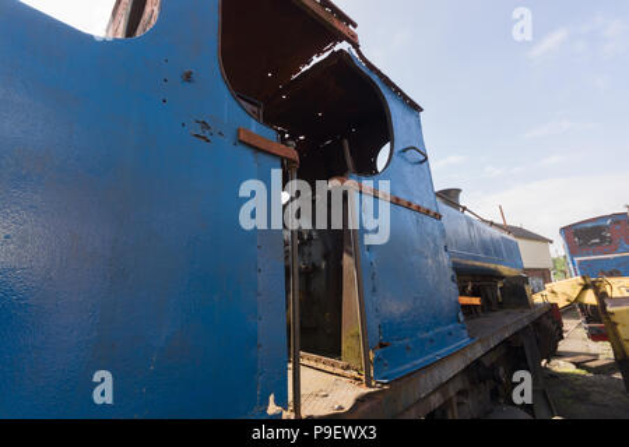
Input: What's the range from the camera to the vertical metal pipe near (294, 309) (centimeters)? Return JSON.
Output: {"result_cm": 132.2}
Input: What's the range from the camera to the blue painted metal panel near (410, 263) (centimeters)? Return JSON.
Output: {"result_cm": 206.4}
Input: What's the range from the camera to the surface at (31, 112) (centimeters)? Return JSON.
Output: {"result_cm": 93.8}
Input: What's the range from the camera to the surface at (34, 186) (centimeters)? Return JSON.
Output: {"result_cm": 91.3}
